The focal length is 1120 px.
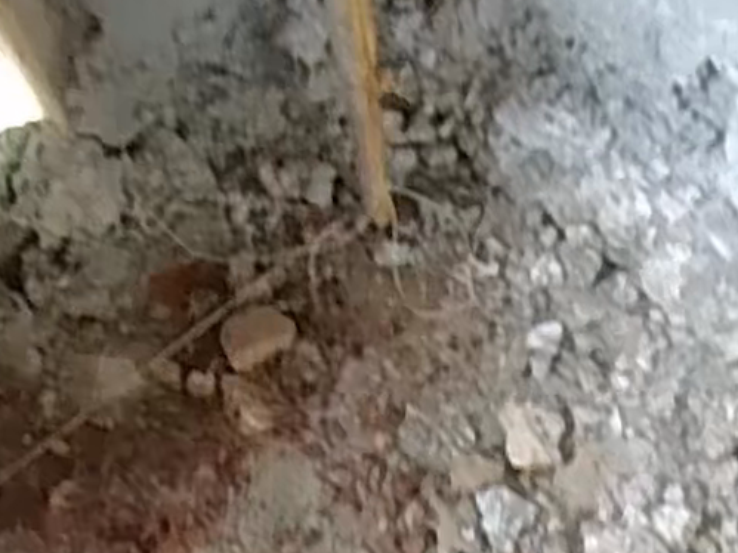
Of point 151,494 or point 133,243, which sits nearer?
point 151,494

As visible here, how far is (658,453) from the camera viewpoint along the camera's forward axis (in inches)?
25.42

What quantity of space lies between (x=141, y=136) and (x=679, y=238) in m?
0.361

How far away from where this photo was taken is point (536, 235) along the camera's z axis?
0.731 m

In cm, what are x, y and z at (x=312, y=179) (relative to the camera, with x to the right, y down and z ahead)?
(-3.8, -6.6, 78.4)

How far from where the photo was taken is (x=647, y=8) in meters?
0.609

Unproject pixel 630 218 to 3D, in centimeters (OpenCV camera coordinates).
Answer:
(16.2, -3.6, 68.9)

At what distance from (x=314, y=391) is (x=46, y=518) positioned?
17.5cm

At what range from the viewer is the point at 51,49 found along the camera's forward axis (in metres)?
0.715

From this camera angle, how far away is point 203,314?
0.749 m

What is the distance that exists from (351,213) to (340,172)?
1.30 inches

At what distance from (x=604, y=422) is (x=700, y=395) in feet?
0.194

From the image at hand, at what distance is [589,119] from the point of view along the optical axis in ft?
2.305

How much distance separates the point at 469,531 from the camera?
61.9 centimetres

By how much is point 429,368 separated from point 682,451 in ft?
0.532

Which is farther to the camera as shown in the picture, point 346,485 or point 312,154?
point 312,154

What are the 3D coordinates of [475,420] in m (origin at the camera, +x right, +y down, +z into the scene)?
(0.064, 0.086, 0.666)

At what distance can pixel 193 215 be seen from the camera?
781 mm

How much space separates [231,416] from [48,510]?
121 millimetres

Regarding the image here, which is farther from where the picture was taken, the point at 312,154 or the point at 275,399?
the point at 312,154

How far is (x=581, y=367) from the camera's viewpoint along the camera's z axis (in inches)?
26.67
